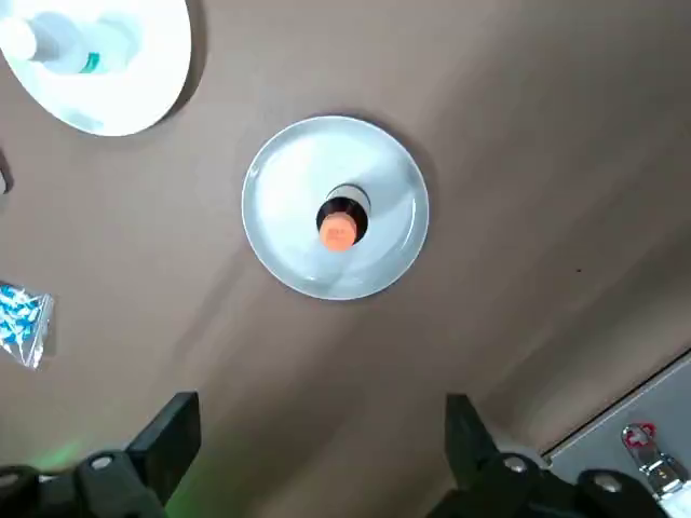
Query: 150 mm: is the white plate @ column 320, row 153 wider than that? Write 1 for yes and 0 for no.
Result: 1
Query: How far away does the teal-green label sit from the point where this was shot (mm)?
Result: about 351 mm
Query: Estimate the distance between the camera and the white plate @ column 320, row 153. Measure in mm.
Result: about 403 mm
